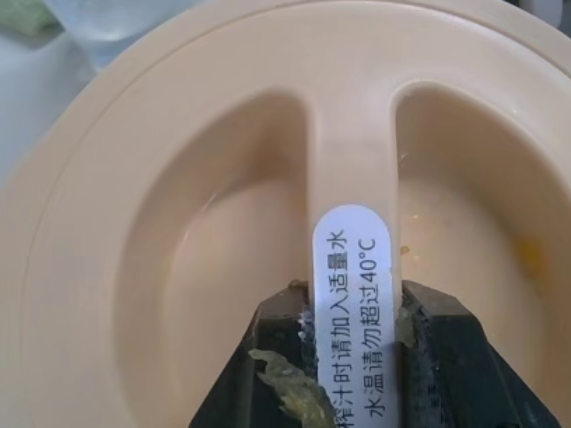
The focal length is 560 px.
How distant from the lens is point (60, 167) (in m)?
0.104

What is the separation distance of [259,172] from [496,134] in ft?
0.157

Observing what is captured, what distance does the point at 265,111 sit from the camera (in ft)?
0.356

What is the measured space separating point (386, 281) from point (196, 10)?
0.066 m

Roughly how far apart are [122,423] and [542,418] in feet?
0.221

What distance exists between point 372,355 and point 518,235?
0.048 m

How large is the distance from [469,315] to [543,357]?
0.115 ft

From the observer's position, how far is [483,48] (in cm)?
11.1

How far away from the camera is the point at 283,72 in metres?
0.107

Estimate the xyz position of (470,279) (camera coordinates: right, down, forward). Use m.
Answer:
(0.039, 0.014, 0.115)

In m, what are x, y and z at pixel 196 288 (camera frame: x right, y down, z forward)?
(-0.018, 0.016, 0.115)

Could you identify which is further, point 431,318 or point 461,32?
point 461,32

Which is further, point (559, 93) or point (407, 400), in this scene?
point (559, 93)

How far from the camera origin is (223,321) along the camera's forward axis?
0.372 feet

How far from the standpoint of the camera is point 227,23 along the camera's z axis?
0.112 metres

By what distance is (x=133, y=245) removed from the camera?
0.104 m

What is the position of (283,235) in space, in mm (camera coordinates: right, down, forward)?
(0, 5, 116)

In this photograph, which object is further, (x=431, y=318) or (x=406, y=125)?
(x=406, y=125)

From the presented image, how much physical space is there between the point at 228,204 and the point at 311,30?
0.127 feet

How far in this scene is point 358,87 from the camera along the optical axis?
10.5 centimetres

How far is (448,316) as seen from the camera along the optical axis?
3.22 inches
